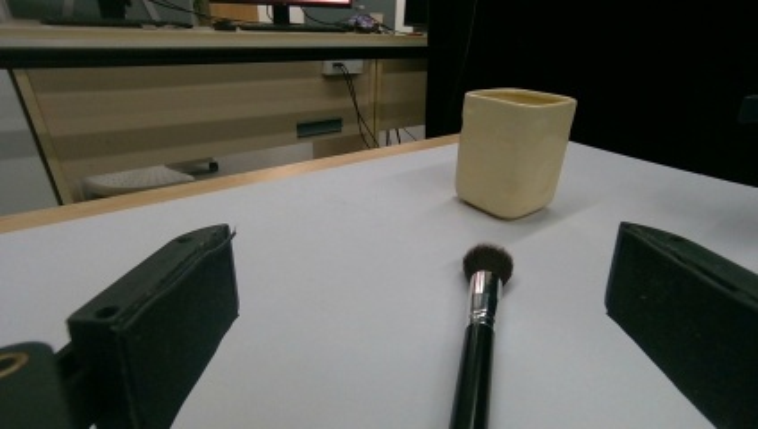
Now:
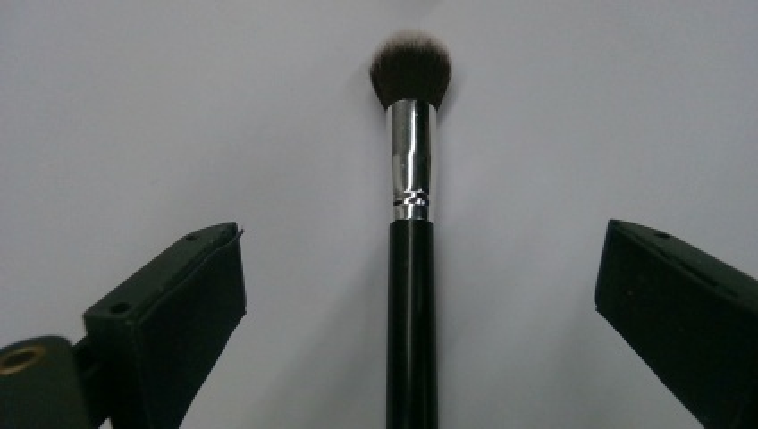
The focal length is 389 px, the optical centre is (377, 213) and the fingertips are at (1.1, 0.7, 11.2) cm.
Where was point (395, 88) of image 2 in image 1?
[478, 265]
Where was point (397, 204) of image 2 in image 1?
[472, 315]
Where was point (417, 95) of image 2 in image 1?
[492, 270]
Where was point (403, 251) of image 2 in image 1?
[471, 338]
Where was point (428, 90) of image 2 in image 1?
[499, 269]
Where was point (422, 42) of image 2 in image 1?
[498, 247]
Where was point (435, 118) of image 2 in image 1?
[501, 288]
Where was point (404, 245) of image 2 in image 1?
[473, 335]
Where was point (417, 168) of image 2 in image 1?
[488, 301]
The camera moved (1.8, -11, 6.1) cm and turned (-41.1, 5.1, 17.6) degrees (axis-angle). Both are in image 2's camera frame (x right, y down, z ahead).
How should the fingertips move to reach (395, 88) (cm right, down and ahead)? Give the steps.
Same point in image 1: (478, 265)
Lens distortion: small
Corrected for the turn = (478, 265) rotated by (41.1, -5.1, -17.6) degrees = (421, -75)
Parallax in y = -75 - 88 = -163 px
Pixels from centre = -75 - 213 = -288 px
Depth = (focal length · move down - pixels from centre · move ahead) / parallax = (389 · (-11) - (-288) · 6.1) / (-163) = (-4279 - (-1756.8)) / (-163) = -2522.2 / (-163) = 15.5 cm
Right of the camera = (x - centre x) · depth / focal length = (395 - 377) · 15.5 / 389 = 0.7 cm
Down from the camera = (y - centre y) · depth / focal length = (88 - 213) · 15.5 / 389 = -5.0 cm
Offset = (right, down, depth) - fingertips = (0.7, -5.0, 15.5) - (1.1, 0.7, 11.2) = (-0.4, -5.7, 4.3) cm
Between the fingers? no
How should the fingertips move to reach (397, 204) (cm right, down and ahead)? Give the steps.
Same point in image 1: (472, 315)
Lens distortion: small
Corrected for the turn = (472, 315) rotated by (41.1, -5.1, -17.6) degrees = (424, -8)
Parallax in y = -8 - 204 = -212 px
Pixels from centre = -8 - 213 = -221 px
Depth = (focal length · move down - pixels from centre · move ahead) / parallax = (389 · (-11) - (-221) · 6.1) / (-212) = (-4279 - (-1348.1)) / (-212) = -2930.9 / (-212) = 13.8 cm
Right of the camera = (x - centre x) · depth / focal length = (397 - 377) · 13.8 / 389 = 0.7 cm
Down from the camera = (y - centre y) · depth / focal length = (204 - 213) · 13.8 / 389 = -0.3 cm
Offset = (right, down, depth) - fingertips = (0.7, -0.3, 13.8) - (1.1, 0.7, 11.2) = (-0.4, -1.0, 2.6) cm
Between the fingers? no
